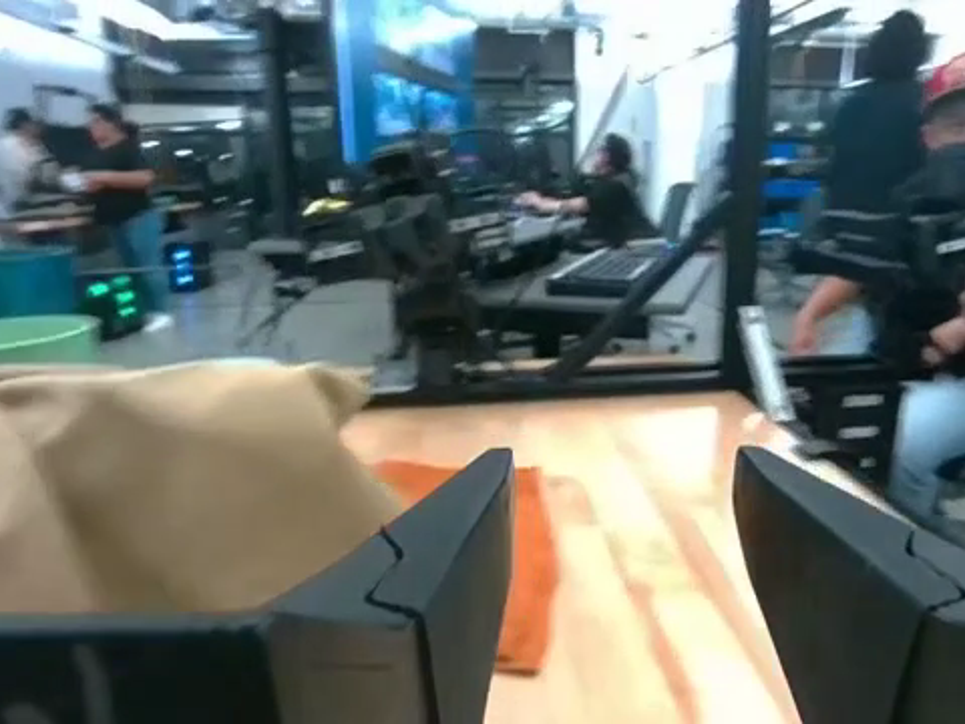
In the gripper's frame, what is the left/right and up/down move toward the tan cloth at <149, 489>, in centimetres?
left: 14.4 centimetres and down: 5.2 centimetres
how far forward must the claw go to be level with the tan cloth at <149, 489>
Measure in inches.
3.3 inches
